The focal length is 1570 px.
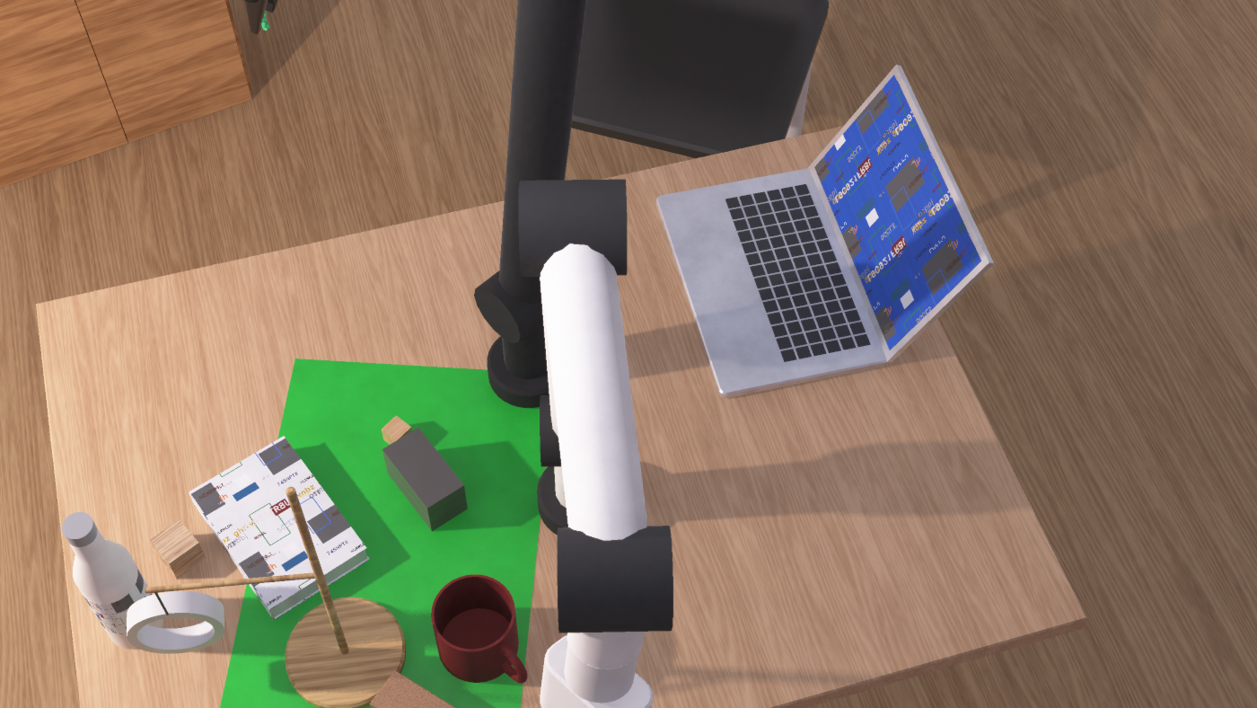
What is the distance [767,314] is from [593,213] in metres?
0.79

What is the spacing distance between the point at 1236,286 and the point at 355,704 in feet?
6.43

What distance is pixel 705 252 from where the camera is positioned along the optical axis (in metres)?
2.01

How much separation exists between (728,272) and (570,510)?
0.88 metres

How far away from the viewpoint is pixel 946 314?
2.88 metres

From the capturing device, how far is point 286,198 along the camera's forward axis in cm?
300.6

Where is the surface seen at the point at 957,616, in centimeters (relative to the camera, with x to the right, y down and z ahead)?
(36.5, 29.2, 174.4)

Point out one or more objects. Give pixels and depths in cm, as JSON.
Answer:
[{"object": "bottle", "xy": [105, 576], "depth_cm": 158.4}, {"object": "laptop", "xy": [827, 252], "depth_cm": 200.9}]

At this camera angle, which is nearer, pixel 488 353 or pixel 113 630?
pixel 113 630

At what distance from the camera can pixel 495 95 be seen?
3.16 metres

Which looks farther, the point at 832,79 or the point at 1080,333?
the point at 832,79

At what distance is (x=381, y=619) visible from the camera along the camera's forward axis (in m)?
1.72

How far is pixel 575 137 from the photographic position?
3.10 metres

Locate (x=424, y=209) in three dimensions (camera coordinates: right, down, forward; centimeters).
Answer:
(-39.0, -27.5, 299.5)

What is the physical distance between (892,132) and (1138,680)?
106.5cm

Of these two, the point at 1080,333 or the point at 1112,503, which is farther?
the point at 1080,333

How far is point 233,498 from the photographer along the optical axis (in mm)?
1782

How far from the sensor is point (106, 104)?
2.98 m
